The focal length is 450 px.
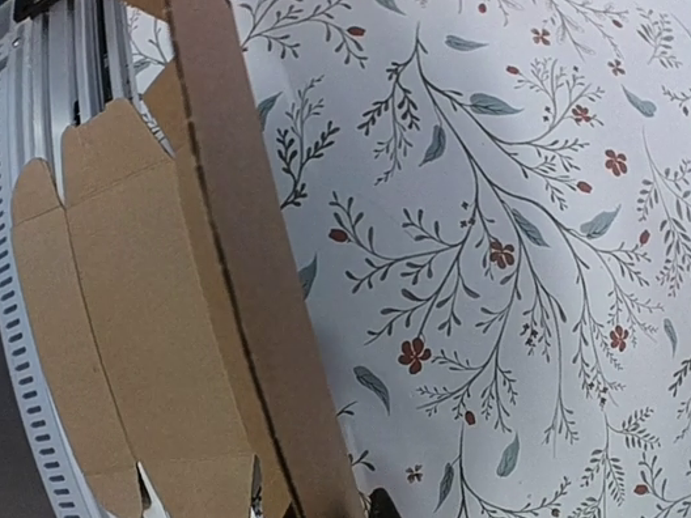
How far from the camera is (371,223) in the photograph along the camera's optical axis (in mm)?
248

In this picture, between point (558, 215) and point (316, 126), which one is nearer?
point (558, 215)

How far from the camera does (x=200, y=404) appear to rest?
0.791 ft

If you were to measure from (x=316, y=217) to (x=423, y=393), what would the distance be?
11.5 cm

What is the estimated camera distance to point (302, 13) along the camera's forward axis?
0.872 ft

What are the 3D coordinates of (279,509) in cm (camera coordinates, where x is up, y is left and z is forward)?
(-14.8, 3.9, 23.4)

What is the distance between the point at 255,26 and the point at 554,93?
0.197 m

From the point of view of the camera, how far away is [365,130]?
9.96 inches

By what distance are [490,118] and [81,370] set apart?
301 mm

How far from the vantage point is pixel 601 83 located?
239 mm

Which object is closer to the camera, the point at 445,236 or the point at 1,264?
the point at 445,236

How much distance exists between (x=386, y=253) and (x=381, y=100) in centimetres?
9.1

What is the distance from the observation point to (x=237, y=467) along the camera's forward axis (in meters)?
0.238

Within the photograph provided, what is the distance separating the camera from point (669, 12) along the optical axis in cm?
23.7

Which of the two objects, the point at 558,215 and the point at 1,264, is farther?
the point at 1,264

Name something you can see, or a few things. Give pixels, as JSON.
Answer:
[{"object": "paper box", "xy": [241, 254]}]

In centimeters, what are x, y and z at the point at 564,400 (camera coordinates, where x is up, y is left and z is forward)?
(-8.0, -12.6, 22.5)

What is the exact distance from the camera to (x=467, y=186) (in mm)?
243
